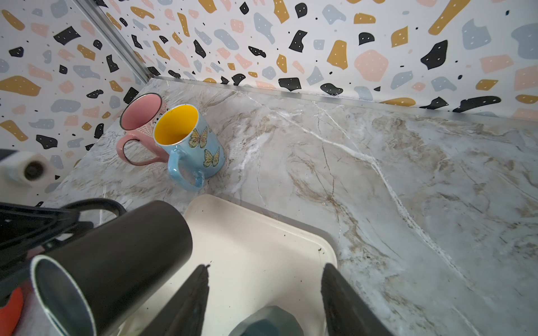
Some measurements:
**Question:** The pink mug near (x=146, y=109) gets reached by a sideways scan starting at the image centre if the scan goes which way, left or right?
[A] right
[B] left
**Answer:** [B] left

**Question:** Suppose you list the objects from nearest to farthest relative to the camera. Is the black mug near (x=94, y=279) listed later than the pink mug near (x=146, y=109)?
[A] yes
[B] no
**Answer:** [B] no

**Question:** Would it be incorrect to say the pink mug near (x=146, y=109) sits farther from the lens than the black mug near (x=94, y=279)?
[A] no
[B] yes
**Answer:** [A] no

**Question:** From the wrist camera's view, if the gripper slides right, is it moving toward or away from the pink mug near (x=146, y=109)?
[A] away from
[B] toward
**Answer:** [A] away from

